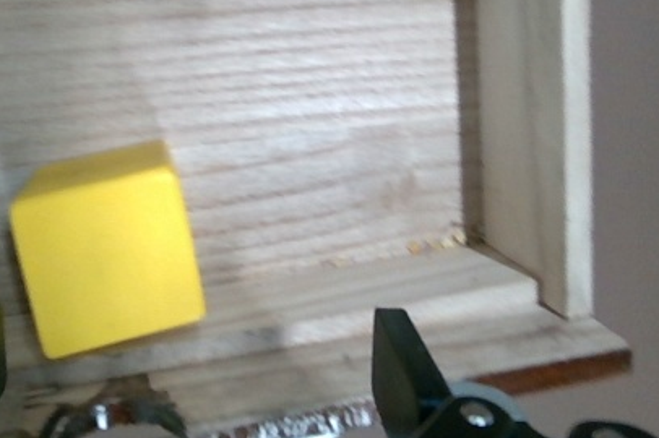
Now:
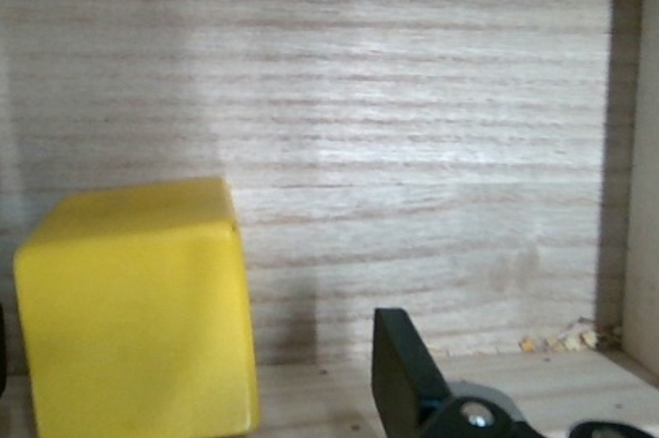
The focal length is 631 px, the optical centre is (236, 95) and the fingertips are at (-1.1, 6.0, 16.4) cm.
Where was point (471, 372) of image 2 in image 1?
[371, 271]
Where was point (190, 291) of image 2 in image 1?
[146, 222]
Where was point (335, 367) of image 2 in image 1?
[265, 280]
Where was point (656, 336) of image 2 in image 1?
[504, 227]
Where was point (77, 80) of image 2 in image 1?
[38, 74]
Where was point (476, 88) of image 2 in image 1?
[355, 52]
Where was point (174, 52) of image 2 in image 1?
[115, 45]
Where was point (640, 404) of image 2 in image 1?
[489, 275]
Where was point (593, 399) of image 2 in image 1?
[458, 277]
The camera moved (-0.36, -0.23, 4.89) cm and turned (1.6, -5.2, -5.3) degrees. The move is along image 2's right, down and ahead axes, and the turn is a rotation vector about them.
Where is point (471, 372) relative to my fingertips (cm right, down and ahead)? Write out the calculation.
Same point in image 1: (371, 271)
Lens distortion: small
With the camera's turn undone = (371, 271) rotated by (-1.6, 5.2, 5.3) degrees = (415, 309)
Parallax in y = 309 − 372 = -63 px
Pixels from centre = 309 − 95 = 214 px
Depth = (focal length × move down − pixels from centre × move ahead) ÷ parallax = (631 × (-0.23) − 214 × 4.89) ÷ (-63) = (-145.13 − 1046.46) ÷ (-63) = -1191.59 ÷ (-63) = 18.9 cm
Right of the camera ≈ 7.2 cm
Down from the camera ≈ 8.5 cm
From the fingertips = (right, down, depth) − fingertips = (7.2, 8.5, 18.9) − (-1.1, 6.0, 16.4) = (8.3, 2.5, 2.5) cm
Between the fingers? no
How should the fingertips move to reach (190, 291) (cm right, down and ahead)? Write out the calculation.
Same point in image 1: (146, 222)
Lens distortion: small
With the camera's turn undone = (146, 222) rotated by (-1.6, 5.2, 5.3) degrees = (191, 233)
Parallax in y = 233 − 291 = -58 px
Pixels from centre = 233 − 95 = 138 px
Depth = (focal length × move down − pixels from centre × move ahead) ÷ parallax = (631 × (-0.23) − 138 × 4.89) ÷ (-58) = (-145.13 − 674.82) ÷ (-58) = -819.95 ÷ (-58) = 14.1 cm
Right of the camera = (x − centre x) × depth ÷ focal length = (190 − 236) × 14.1 ÷ 631 = -1.0 cm
Down from the camera = (y − centre y) × depth ÷ focal length = (291 − 95) × 14.1 ÷ 631 = 4.4 cm
From the fingertips = (right, down, depth) − fingertips = (-1.0, 4.4, 14.1) − (-1.1, 6.0, 16.4) = (0.1, -1.6, -2.3) cm
Between the fingers? no
